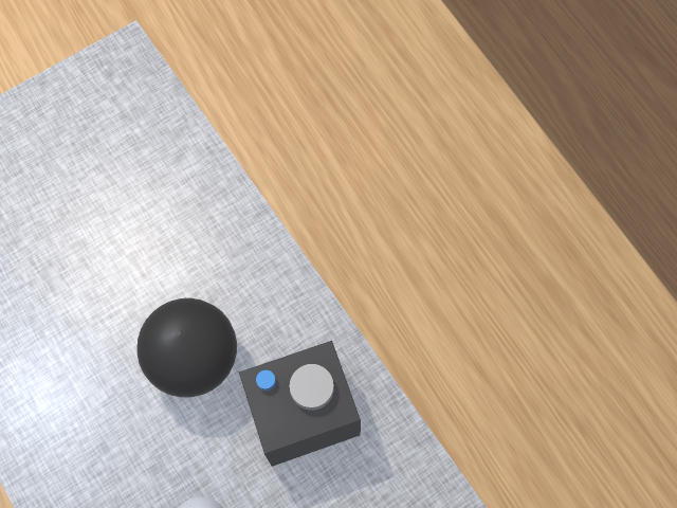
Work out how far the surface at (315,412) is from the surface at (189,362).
9.3 cm
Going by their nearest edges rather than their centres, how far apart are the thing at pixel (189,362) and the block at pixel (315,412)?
1.1 cm
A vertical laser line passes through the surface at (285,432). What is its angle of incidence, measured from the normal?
0 deg
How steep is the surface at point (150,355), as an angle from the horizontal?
43 deg
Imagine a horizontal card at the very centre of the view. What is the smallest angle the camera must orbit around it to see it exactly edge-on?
68 deg
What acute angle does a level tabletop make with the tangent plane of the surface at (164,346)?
21 deg
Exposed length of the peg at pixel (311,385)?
0.9 cm
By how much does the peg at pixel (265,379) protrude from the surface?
0.7 cm
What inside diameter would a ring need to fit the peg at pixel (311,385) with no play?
3.0 cm
